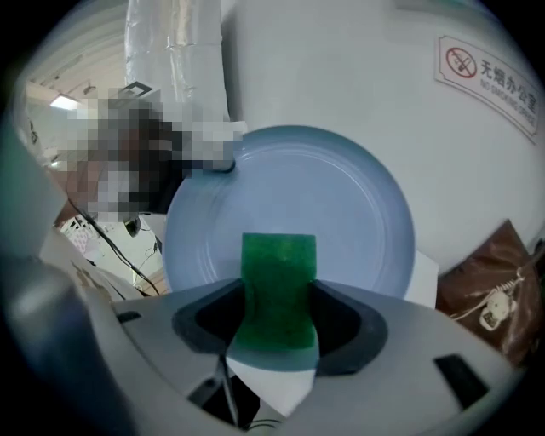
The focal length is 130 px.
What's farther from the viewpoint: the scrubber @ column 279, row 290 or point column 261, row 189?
point column 261, row 189
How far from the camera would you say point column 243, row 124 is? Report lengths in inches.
17.6 in
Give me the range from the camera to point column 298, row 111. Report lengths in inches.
12.3 in
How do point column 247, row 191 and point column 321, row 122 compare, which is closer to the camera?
point column 247, row 191
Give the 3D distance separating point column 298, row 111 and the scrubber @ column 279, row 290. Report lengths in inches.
17.1 in
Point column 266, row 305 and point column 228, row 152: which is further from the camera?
point column 228, row 152
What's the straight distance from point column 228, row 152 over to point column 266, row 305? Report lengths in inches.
5.8 in
